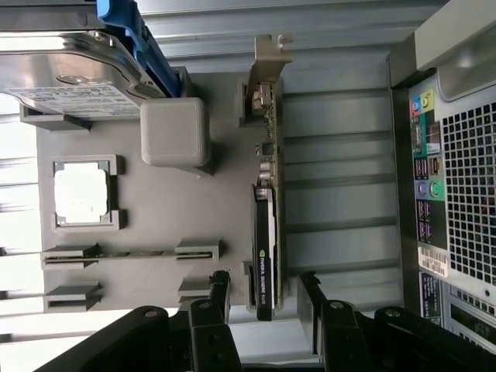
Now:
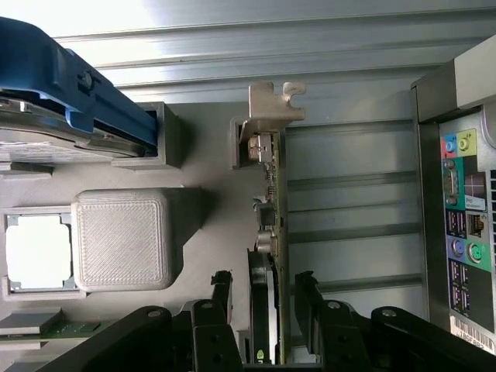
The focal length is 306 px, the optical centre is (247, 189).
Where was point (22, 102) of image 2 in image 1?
[111, 38]
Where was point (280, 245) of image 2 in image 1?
[277, 167]
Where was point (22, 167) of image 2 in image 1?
[72, 120]
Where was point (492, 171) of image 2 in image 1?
[444, 119]
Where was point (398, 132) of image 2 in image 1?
[377, 97]
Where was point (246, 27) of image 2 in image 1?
[251, 11]
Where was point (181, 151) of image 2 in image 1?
hidden
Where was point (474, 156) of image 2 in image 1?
[432, 110]
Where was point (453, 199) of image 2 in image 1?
[418, 148]
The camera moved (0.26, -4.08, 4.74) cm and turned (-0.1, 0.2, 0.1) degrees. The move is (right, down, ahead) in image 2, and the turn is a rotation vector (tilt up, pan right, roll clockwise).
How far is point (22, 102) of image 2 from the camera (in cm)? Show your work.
Match in image 1: (111, 38)
Lens distortion: small
With the camera's turn undone = (111, 38) rotated by (0.1, -0.2, -0.1) degrees = (109, 37)
Parallax in x = 109 - 22 = 87 px
Pixels from centre = 109 - 247 = -138 px
Depth = (focal length * move right - pixels from centre * move ahead) / parallax = (306 * 0.26 - (-138) * 4.74) / 87 = (79.56 - (-654.12)) / 87 = 733.68 / 87 = 8.4 cm
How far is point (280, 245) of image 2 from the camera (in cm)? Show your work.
Match in image 1: (277, 167)
Lens distortion: small
With the camera's turn undone = (277, 167) rotated by (0.1, -0.2, -0.1) degrees = (276, 166)
Parallax in y = 166 - 245 = -79 px
Pixels from centre = 166 - 189 = -23 px
Depth = (focal length * move down - pixels from centre * move ahead) / parallax = (306 * (-4.08) - (-23) * 4.74) / (-79) = (-1248.48 - (-109.02)) / (-79) = -1139.46 / (-79) = 14.4 cm
